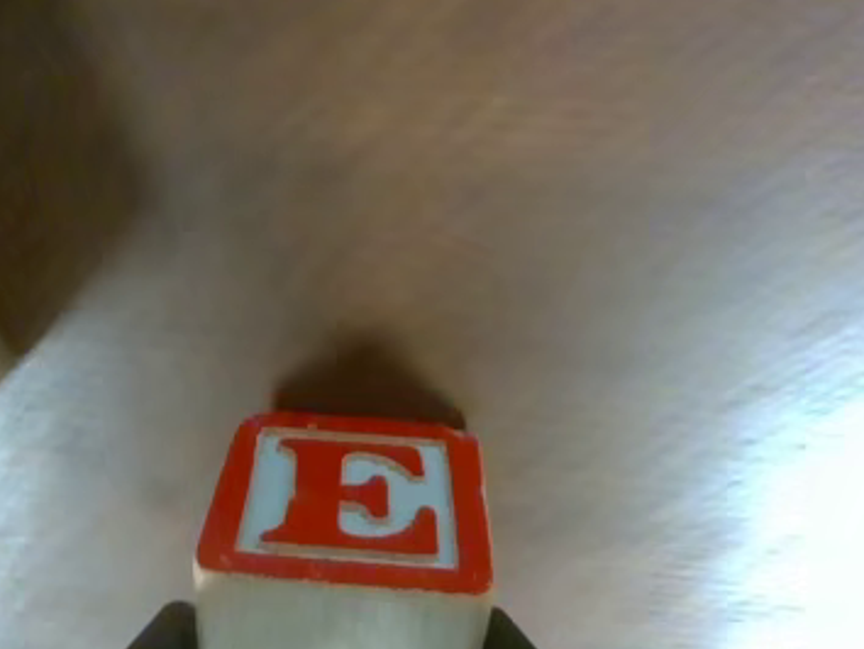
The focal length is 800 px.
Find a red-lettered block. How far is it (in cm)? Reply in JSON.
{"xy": [345, 574], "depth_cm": 7.7}
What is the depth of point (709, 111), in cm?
8.2
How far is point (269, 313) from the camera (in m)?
0.10
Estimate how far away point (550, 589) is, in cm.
11.4
